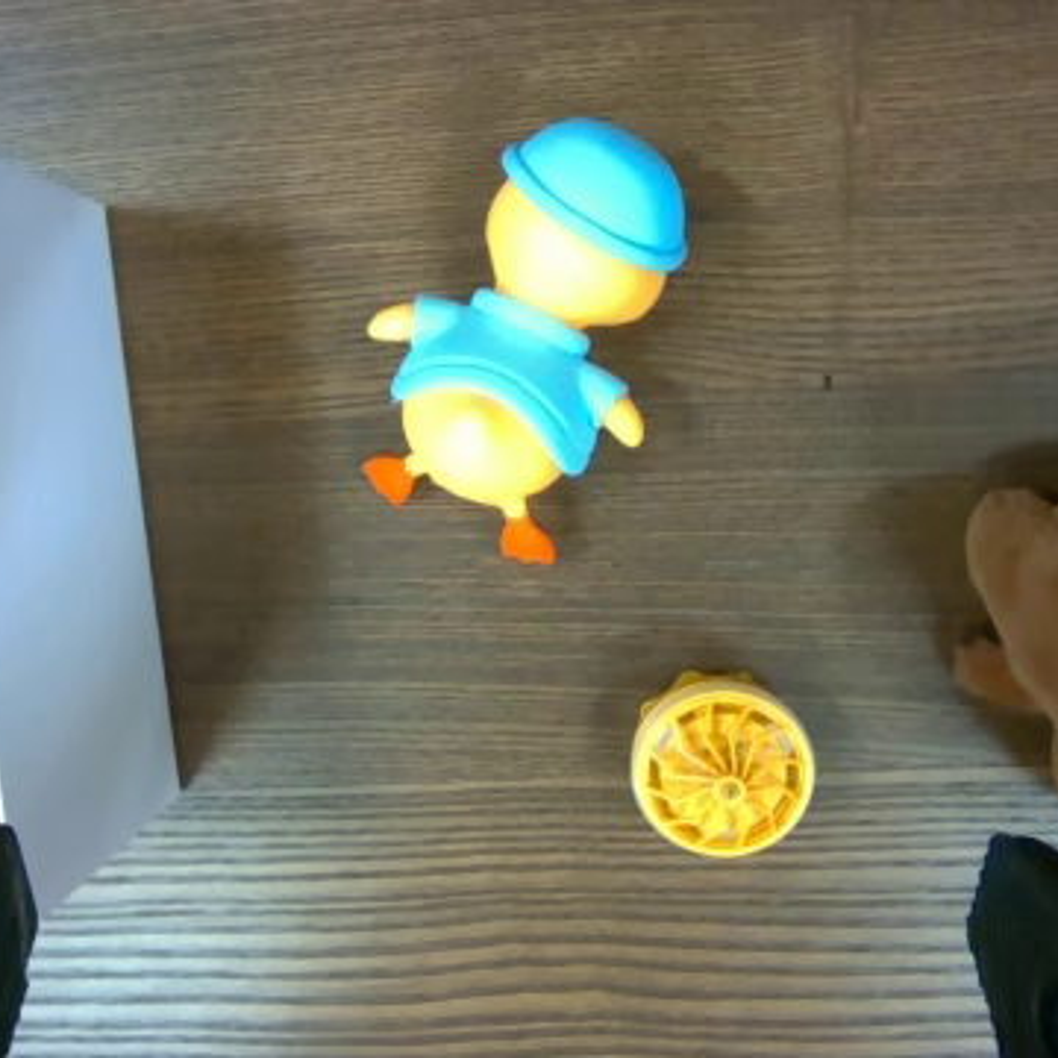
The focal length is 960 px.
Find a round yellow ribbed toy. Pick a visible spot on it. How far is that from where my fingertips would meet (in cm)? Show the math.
Where the fingertips would meet: pixel (506, 876), depth: about 9.5 cm
Round yellow ribbed toy: pixel (724, 750), depth: about 26.8 cm
Forward = object depth - fingertip depth = 26.8 - 9.5 = 17.3 cm
Right of the fingertips: about 6.1 cm
Down from the fingertips: about 2.8 cm
Total distance = sqrt(forward^2 + right^2 + down^2) = sqrt(17.3^2 + 6.1^2 + 2.8^2) = 18.6 cm
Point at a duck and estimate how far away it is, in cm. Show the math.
Position in the image: (506, 398)
Edges: (431, 481), (668, 163)
Apparent size = sqrt((668 - 431)^2 + (481 - 163)^2) = 397 px
Real size: about 10.2 cm
Depth = focal length * real size / apparent size = 960 * 10.2 / 397 = 24.7 cm
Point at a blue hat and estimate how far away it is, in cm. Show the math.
Position in the image: (592, 174)
Edges: (530, 139), (683, 231)
Apparent size = sqrt((683 - 530)^2 + (231 - 139)^2) = 179 px
Real size: about 4.5 cm
Depth = focal length * real size / apparent size = 960 * 4.5 / 179 = 24.1 cm
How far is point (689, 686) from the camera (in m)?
0.286
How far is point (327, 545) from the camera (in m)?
0.298
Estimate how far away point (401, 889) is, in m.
0.308
